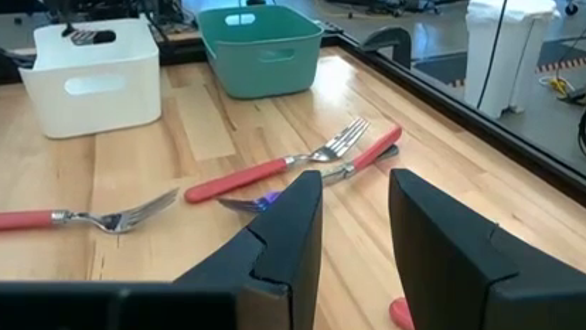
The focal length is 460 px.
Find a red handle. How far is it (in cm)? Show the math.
Location: (217, 187)
Opposite edges: (185, 197), (286, 164)
Apparent span = √((286 - 185)² + (197 - 164)²) = 106 px
Real span ≈ 9.6 cm
Depth = focal length · real span / apparent span = 460 · 9.6 / 106 = 41.7 cm
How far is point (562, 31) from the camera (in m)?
4.082
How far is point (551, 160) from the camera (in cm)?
43.0
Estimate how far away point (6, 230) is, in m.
0.353
